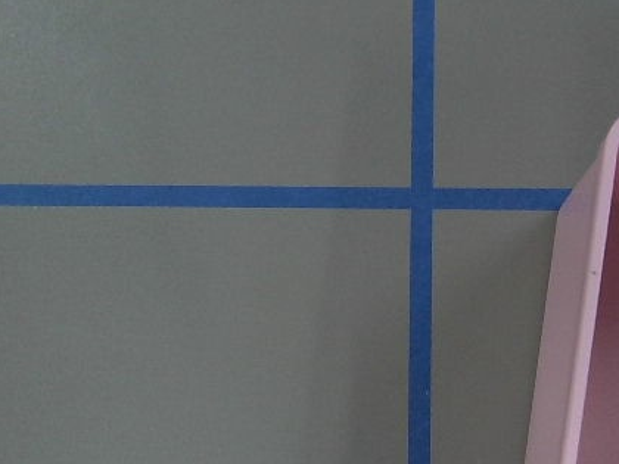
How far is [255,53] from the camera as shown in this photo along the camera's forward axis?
1.085ft

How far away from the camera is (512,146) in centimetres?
30.9

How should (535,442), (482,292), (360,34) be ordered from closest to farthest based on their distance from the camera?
(535,442)
(482,292)
(360,34)

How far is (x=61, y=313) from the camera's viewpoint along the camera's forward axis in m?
0.327

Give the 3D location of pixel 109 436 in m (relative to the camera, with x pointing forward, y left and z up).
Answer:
(0.317, 0.091, -0.094)

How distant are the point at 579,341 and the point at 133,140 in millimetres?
224

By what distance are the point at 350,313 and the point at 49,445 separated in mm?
151

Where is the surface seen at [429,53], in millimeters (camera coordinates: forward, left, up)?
(320, -56, 82)

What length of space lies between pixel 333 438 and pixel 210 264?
0.097 meters

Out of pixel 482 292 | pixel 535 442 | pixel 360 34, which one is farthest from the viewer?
pixel 360 34

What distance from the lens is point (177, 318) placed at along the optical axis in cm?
32.0

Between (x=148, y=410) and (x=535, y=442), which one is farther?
(x=148, y=410)

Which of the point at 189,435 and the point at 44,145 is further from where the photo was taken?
the point at 44,145

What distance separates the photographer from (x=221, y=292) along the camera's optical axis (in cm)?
31.8

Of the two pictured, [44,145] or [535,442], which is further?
[44,145]

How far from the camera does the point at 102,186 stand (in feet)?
1.091

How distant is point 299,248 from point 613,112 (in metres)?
0.155

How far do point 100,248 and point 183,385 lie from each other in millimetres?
75

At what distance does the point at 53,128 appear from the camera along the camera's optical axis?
0.339 metres

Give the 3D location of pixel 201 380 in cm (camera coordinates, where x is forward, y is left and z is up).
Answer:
(31.4, 4.9, -6.8)

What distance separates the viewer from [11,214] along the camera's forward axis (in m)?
0.337

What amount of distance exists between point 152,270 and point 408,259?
11.8 cm

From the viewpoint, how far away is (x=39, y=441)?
1.052ft
